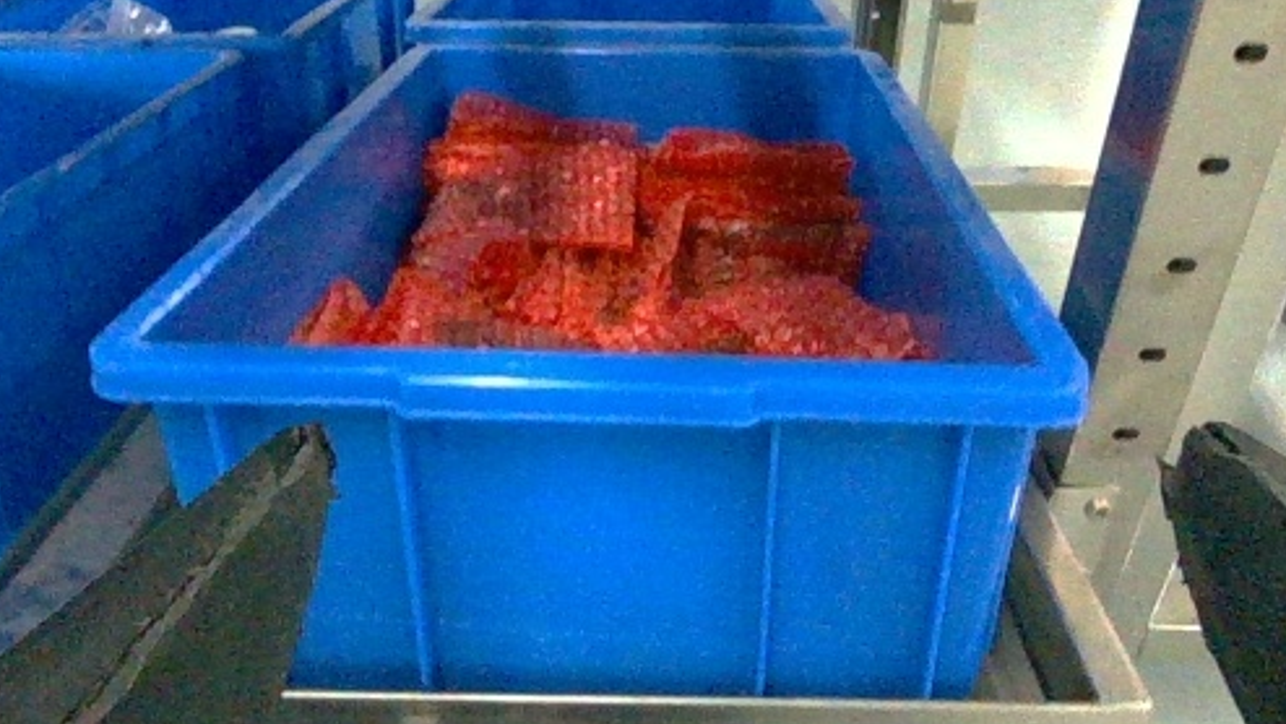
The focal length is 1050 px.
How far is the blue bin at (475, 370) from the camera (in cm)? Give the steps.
Physical span ≈ 33.4 cm
Endpoints: (94, 367), (1084, 375)
Span in pixels = √((1084 − 94)² + (375 − 367)²) = 990 px
Distance from the camera = focal length × physical span / span in pixels = 1050 × 33.4 / 990 = 35.4 cm
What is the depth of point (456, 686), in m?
0.423
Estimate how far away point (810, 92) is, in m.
0.787
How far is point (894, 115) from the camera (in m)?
0.632
